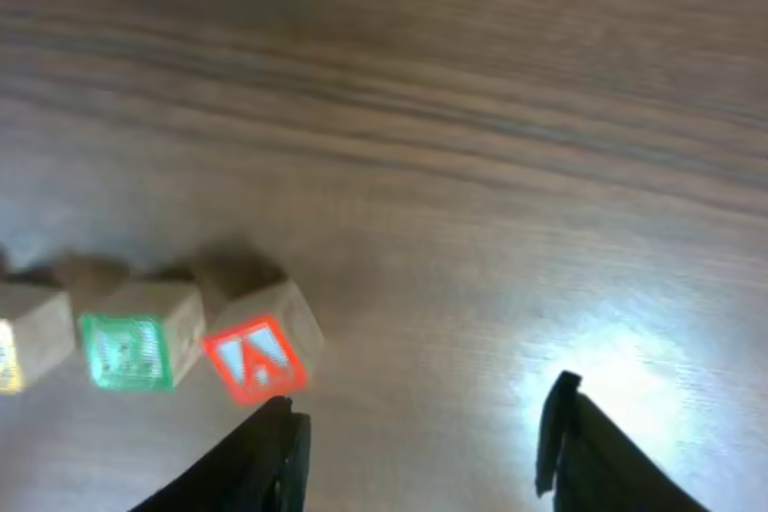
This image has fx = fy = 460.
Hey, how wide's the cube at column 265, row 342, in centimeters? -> 4.1 centimeters
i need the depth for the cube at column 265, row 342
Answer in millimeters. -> 160 millimeters
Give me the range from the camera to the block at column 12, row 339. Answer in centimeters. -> 16.4 centimeters
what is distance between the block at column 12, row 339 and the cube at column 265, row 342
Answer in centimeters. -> 9.3 centimeters
